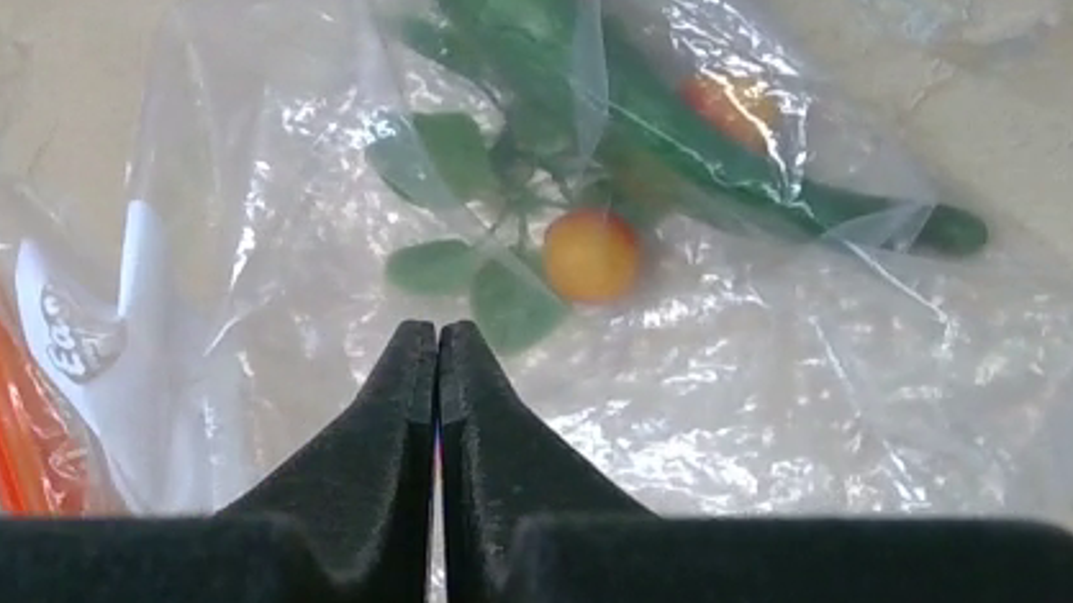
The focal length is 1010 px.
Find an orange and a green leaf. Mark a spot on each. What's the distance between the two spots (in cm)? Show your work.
Orange: at (591, 250), depth ≈ 25.1 cm
Green leaf: at (437, 268), depth ≈ 27.8 cm
Difference in the image plane ≈ 3.9 cm
Depth difference = 27.8 - 25.1 = 2.7 cm
Distance = √(difference in the image plane² + depth difference²) = √(3.9² + 2.7²) = 4.7 cm
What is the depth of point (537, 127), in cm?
24.4
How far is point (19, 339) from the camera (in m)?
0.217
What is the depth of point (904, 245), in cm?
24.0
